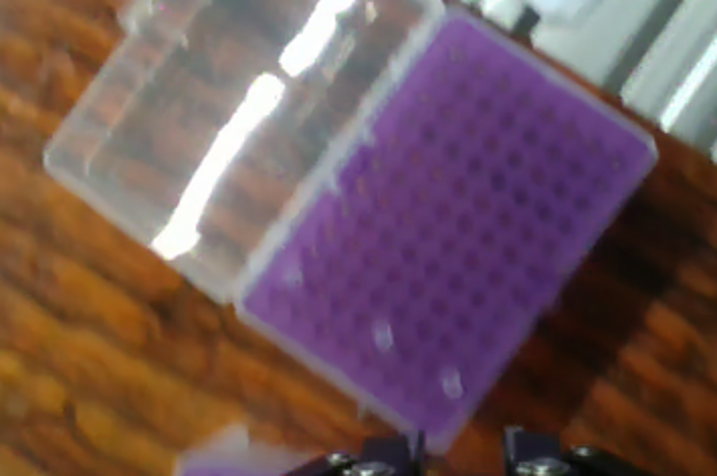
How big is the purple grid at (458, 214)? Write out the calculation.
Physical span ~ 11.9 cm
Opposite edges: (337, 382), (558, 78)
Span in pixels = sqrt((558 - 337)**2 + (382 - 78)**2) = 376 px
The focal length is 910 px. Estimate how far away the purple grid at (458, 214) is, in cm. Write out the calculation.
Distance = focal length * physical span / span in pixels = 910 * 11.9 / 376 = 28.8 cm
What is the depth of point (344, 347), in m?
0.289
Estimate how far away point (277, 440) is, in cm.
33.4
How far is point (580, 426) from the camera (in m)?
0.332
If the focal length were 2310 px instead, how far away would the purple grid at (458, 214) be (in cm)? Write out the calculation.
Distance = focal length * physical span / span in pixels = 2310 * 11.9 / 376 = 73.1 cm
